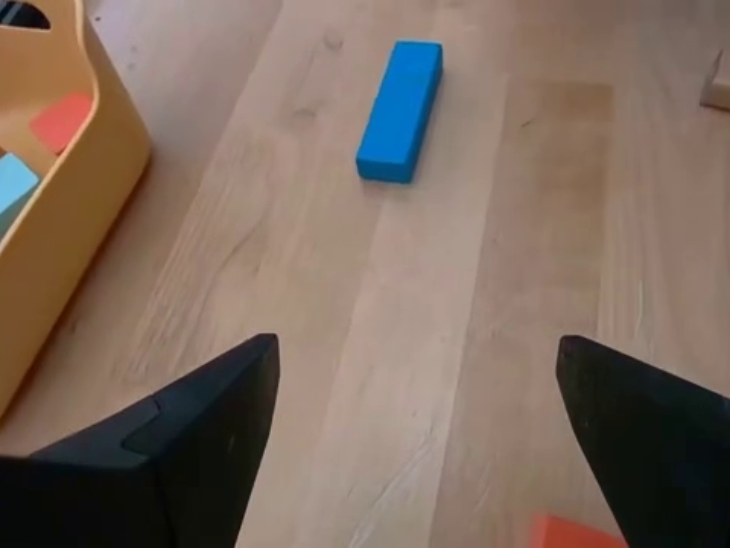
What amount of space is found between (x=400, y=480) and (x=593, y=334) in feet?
0.295

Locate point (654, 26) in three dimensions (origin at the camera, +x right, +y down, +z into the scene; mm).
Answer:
(146, -125, 245)

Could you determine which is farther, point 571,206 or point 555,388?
point 571,206

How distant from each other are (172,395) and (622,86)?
0.244m

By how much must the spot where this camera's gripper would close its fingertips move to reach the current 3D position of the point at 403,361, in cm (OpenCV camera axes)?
(0.3, 1.4, 8.2)

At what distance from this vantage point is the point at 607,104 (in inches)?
9.00

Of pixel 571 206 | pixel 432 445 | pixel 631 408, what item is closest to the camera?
pixel 631 408

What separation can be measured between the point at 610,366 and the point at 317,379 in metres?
0.127

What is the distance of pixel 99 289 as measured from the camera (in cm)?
23.0

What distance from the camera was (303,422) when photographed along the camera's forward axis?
18.8 centimetres

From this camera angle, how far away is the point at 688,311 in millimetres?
181

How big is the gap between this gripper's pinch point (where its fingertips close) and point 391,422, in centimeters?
8.1

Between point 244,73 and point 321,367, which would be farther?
point 244,73

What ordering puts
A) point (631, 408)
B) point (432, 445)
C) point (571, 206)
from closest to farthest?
point (631, 408) < point (432, 445) < point (571, 206)

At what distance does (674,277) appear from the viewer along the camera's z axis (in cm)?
18.8

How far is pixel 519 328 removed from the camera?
190mm

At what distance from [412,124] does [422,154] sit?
0.63 inches

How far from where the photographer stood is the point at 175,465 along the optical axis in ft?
0.206

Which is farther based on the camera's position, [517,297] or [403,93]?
[403,93]

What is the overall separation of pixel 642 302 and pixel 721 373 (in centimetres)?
3.5

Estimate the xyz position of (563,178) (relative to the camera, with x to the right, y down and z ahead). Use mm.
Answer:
(87, -42, 215)

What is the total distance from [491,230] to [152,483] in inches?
6.96

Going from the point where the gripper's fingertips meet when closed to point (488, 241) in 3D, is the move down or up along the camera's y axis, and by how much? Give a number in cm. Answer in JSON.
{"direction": "up", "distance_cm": 3.4}

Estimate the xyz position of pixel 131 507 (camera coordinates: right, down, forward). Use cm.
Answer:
(-2.5, 2.6, 5.4)

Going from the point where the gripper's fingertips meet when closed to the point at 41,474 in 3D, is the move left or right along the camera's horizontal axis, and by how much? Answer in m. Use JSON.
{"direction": "left", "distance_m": 0.039}

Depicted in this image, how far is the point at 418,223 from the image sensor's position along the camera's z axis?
8.56 inches

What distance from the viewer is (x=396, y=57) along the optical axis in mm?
244
